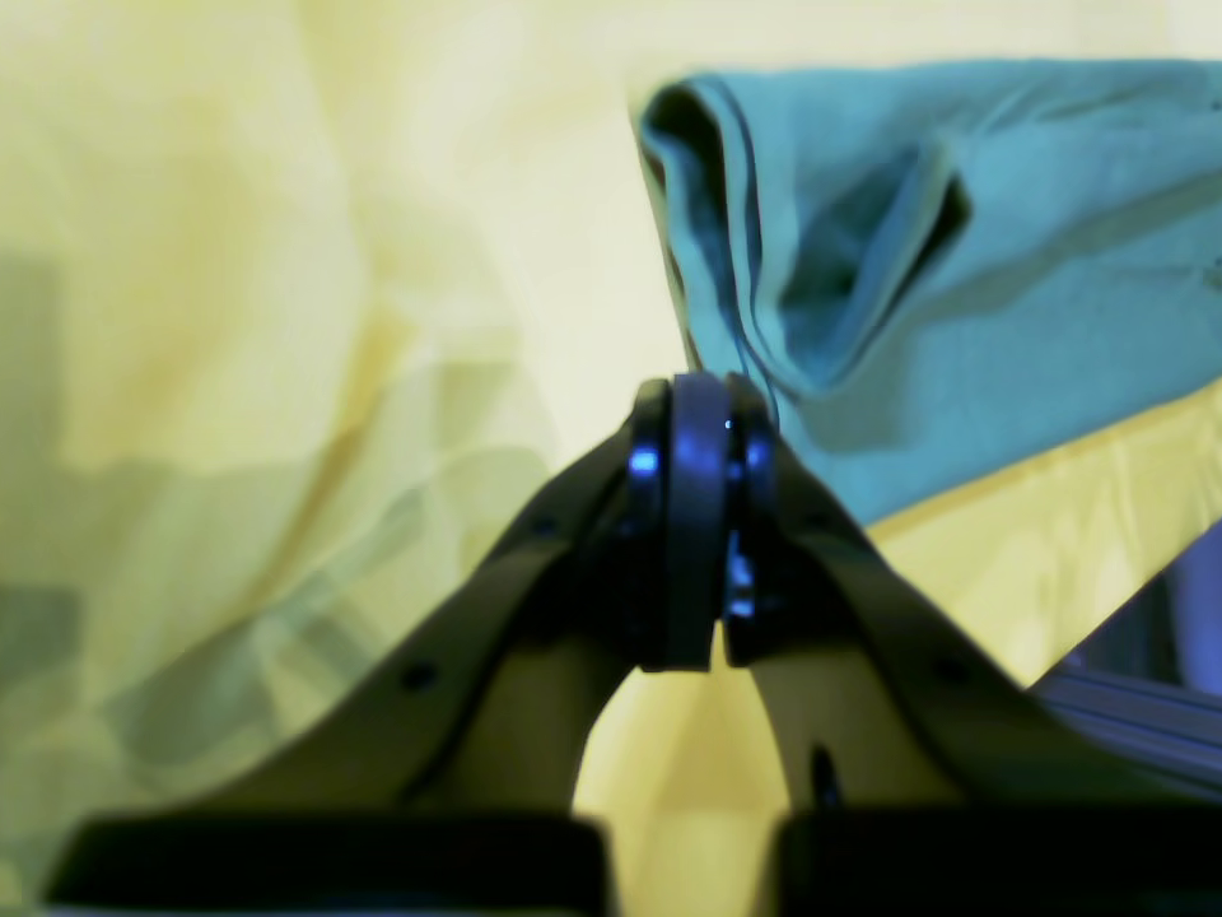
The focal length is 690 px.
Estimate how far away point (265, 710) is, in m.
0.125
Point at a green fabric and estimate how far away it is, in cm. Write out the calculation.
Pixel: (993, 243)
Edge pixels: (993, 61), (1013, 462)
Size in the image = sqrt((1013 - 993)^2 + (462 - 61)^2) = 401 px
Actual size ≈ 14.6 cm
Distance = focal length * actual size / size in the image = 690 * 14.6 / 401 = 25.1 cm
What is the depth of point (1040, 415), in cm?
27.4
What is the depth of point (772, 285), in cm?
19.1
